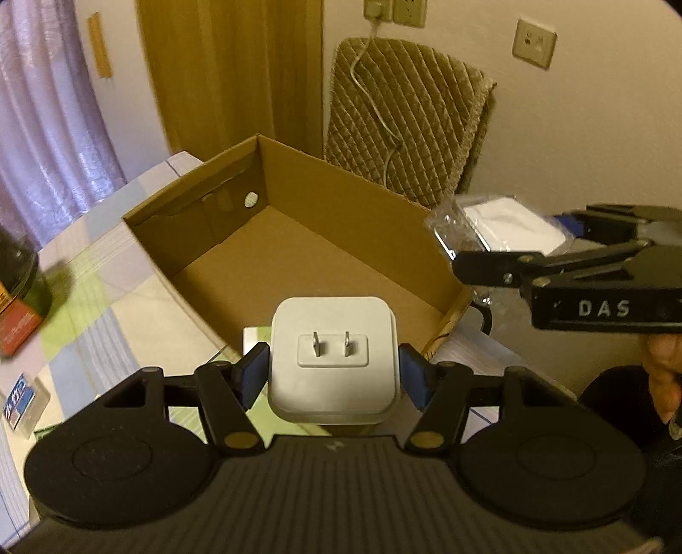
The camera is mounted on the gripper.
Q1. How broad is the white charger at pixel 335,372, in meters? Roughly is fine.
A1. about 0.05 m

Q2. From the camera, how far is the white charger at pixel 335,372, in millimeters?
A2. about 127 mm

